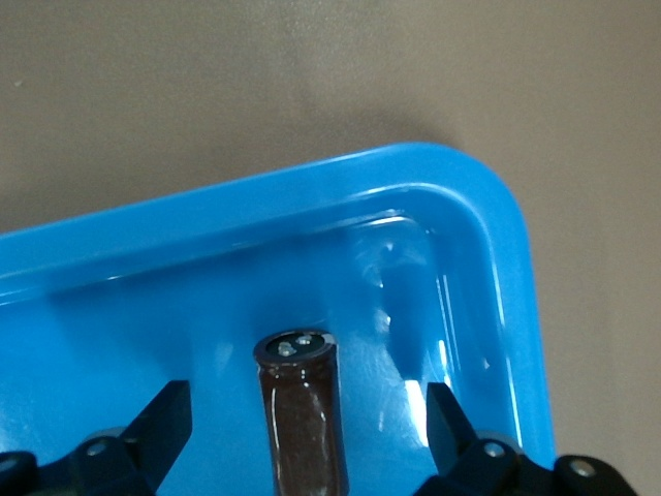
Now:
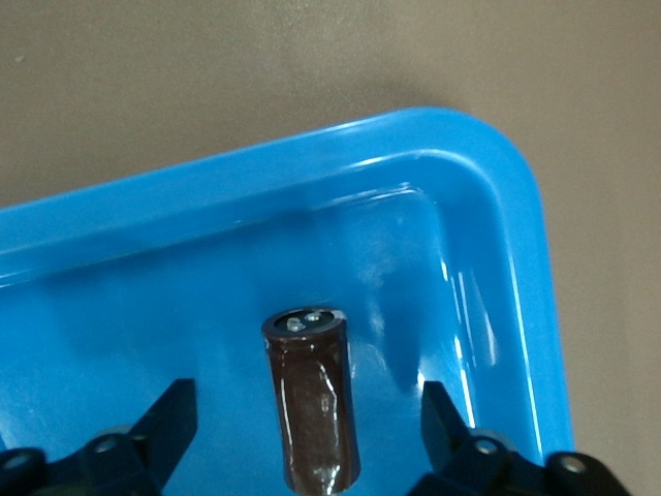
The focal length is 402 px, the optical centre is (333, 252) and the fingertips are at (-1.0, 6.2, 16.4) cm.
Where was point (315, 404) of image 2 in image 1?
[304, 428]
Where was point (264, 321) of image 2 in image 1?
[257, 343]
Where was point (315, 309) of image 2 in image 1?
[306, 332]
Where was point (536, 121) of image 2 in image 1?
[525, 150]
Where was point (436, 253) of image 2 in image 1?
[427, 275]
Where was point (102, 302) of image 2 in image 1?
[104, 317]
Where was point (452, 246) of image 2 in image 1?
[442, 269]
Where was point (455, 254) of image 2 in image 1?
[445, 276]
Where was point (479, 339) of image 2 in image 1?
[465, 352]
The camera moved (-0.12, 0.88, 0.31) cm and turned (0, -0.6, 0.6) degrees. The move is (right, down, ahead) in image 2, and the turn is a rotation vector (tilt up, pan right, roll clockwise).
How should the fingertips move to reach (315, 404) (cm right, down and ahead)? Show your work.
In image 1: (304, 428)
Lens distortion: small
Corrected for the turn = (304, 428) rotated by (0, 0.6, -0.6) degrees = (310, 428)
Parallax in y = 428 - 404 = 24 px
Pixels from centre = 428 - 252 = 176 px
Depth = (focal length * move down - pixels from centre * move ahead) / parallax = (402 * 0.88 - 176 * 0.31) / 24 = (353.76 - 54.56) / 24 = 299.2 / 24 = 12.5 cm
Right of the camera = (x - centre x) * depth / focal length = (315 - 333) * 12.5 / 402 = -0.6 cm
Down from the camera = (y - centre y) * depth / focal length = (404 - 252) * 12.5 / 402 = 4.7 cm
From the fingertips = (right, down, depth) - fingertips = (-0.6, 4.7, 12.5) - (-1.0, 6.2, 16.4) = (0.4, -1.5, -3.9) cm
Would closing now pinch that exact spot? maybe
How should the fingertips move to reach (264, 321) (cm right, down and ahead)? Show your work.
In image 1: (257, 343)
Lens distortion: small
Corrected for the turn = (257, 343) rotated by (0, 0.6, -0.6) degrees = (262, 344)
Parallax in y = 344 - 321 = 23 px
Pixels from centre = 344 - 252 = 92 px
Depth = (focal length * move down - pixels from centre * move ahead) / parallax = (402 * 0.88 - 92 * 0.31) / 23 = (353.76 - 28.52) / 23 = 325.24 / 23 = 14.1 cm
Right of the camera = (x - centre x) * depth / focal length = (264 - 333) * 14.1 / 402 = -2.4 cm
Down from the camera = (y - centre y) * depth / focal length = (321 - 252) * 14.1 / 402 = 2.4 cm
From the fingertips = (right, down, depth) - fingertips = (-2.4, 2.4, 14.1) - (-1.0, 6.2, 16.4) = (-1.4, -3.8, -2.3) cm
Would closing now pinch that exact spot? no
